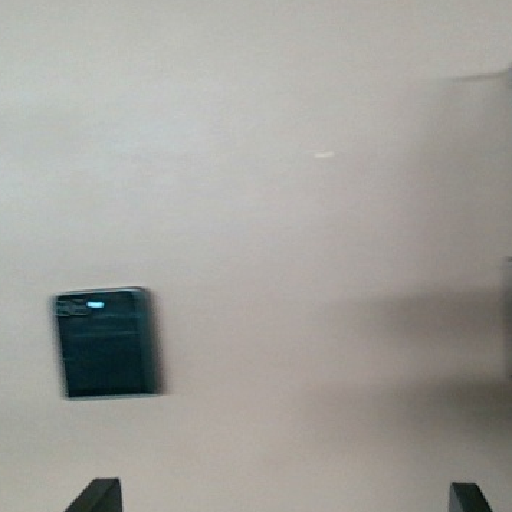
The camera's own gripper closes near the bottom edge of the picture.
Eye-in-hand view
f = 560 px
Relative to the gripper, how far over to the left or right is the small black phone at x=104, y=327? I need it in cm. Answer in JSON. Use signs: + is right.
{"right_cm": -15.8}

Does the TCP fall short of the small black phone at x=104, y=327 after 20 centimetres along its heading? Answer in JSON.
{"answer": true}

